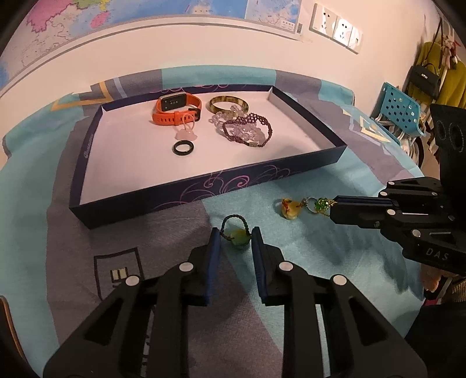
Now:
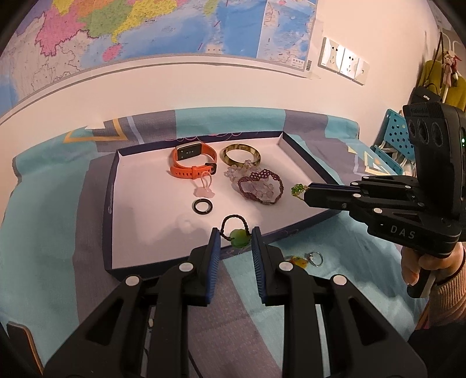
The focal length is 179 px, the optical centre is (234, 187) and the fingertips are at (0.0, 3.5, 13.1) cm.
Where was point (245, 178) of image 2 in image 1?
[230, 121]
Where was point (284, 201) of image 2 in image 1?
[273, 145]
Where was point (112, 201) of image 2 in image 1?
[90, 147]
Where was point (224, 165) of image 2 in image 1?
[209, 113]
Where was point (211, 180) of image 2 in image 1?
[194, 125]
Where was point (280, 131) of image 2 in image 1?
[269, 85]
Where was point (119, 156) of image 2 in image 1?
[103, 111]
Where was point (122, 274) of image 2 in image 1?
[90, 215]
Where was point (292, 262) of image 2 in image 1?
[284, 204]
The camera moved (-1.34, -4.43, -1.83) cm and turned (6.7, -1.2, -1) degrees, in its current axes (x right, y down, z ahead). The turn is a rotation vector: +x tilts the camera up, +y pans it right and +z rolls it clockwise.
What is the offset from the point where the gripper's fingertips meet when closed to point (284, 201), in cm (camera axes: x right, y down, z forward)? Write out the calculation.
Same point in image 1: (273, 145)
Lens distortion: small
Without the rotation = (273, 145) rotated by (-6.7, 1.2, 1) degrees = (277, 167)
Disparity in y = 167 - 201 = -34 px
Pixels from centre = 167 - 187 = -20 px
Depth = (focal length * move down - pixels from centre * move ahead) / disparity = (179 * (-4.43) - (-20) * (-1.83)) / (-34) = (-792.97 - 36.6) / (-34) = -829.57 / (-34) = 24.4 cm
Right of the camera: about 7.0 cm
Down from the camera: about 2.0 cm
Offset = (right, down, depth) - fingertips = (7.0, 2.0, 24.4) - (0.0, 3.5, 13.1) = (7.0, -1.5, 11.3) cm
Between the fingers? no
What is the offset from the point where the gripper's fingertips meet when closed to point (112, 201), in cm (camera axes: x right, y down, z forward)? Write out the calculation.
Same point in image 1: (90, 147)
Lens distortion: too large to triangulate
Depth: about 17.0 cm
Right of the camera: about -13.9 cm
Down from the camera: about 1.5 cm
Offset = (right, down, depth) - fingertips = (-13.9, 1.5, 17.0) - (0.0, 3.5, 13.1) = (-13.9, -2.0, 3.9) cm
Between the fingers? no
